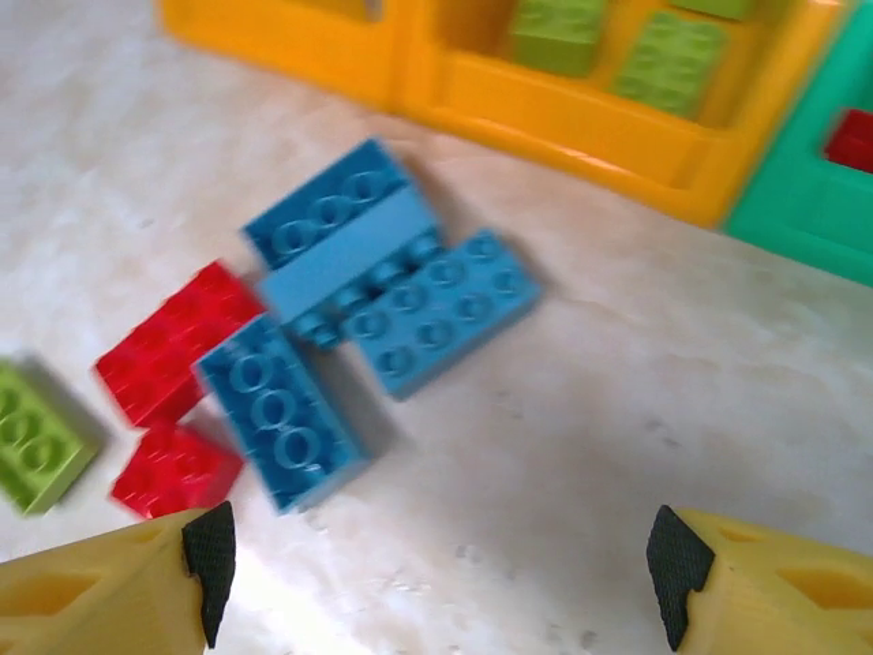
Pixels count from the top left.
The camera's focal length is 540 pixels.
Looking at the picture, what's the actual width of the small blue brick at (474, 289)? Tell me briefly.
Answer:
Just about 3.2cm.
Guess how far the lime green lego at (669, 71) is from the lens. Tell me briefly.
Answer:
About 20.3cm from the camera.
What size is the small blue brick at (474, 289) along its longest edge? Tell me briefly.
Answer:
Roughly 6.2cm.
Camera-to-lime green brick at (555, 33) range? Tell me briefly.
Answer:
Estimated at 20.6cm.
